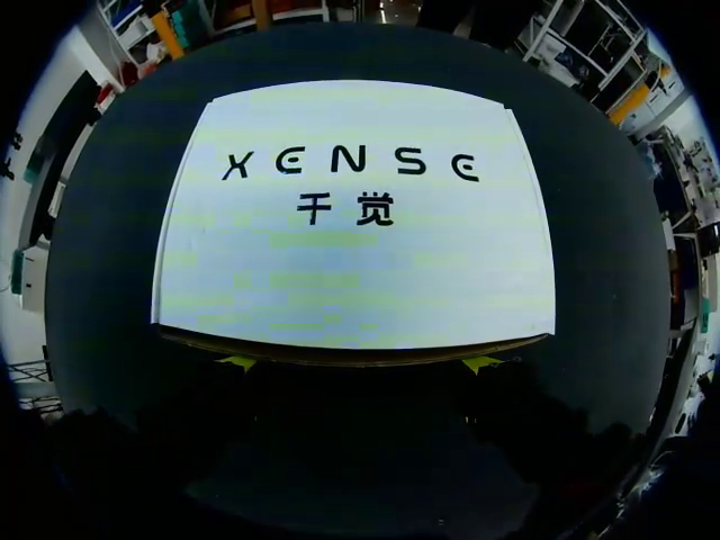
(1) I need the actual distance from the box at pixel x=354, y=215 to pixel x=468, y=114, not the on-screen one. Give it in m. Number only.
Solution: 0.082
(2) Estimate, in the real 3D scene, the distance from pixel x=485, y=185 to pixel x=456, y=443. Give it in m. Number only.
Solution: 0.147
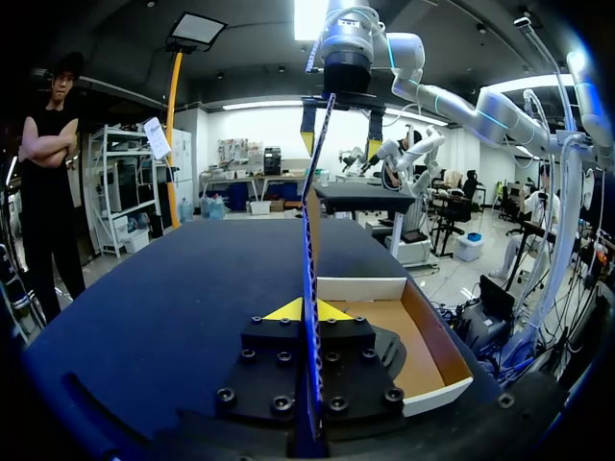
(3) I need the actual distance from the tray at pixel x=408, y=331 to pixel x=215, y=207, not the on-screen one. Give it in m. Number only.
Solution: 3.887
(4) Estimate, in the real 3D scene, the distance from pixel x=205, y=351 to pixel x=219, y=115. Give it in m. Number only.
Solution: 5.520
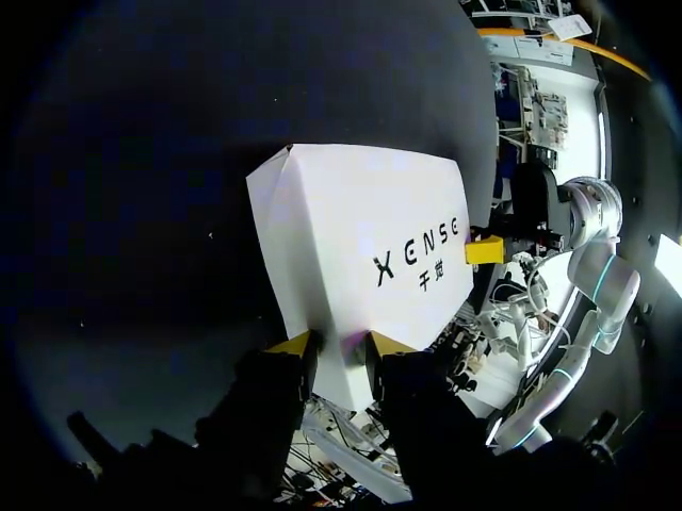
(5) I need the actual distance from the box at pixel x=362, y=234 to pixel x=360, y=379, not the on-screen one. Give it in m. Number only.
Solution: 0.079
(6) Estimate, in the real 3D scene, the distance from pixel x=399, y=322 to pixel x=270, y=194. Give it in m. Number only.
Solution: 0.099
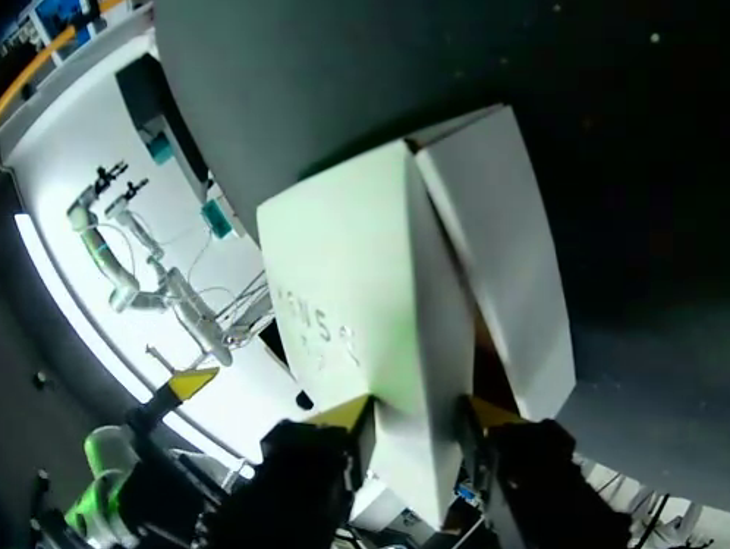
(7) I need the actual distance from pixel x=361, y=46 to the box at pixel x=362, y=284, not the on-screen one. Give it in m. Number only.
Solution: 0.093
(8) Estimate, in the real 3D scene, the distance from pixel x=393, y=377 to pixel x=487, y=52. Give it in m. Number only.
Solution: 0.108
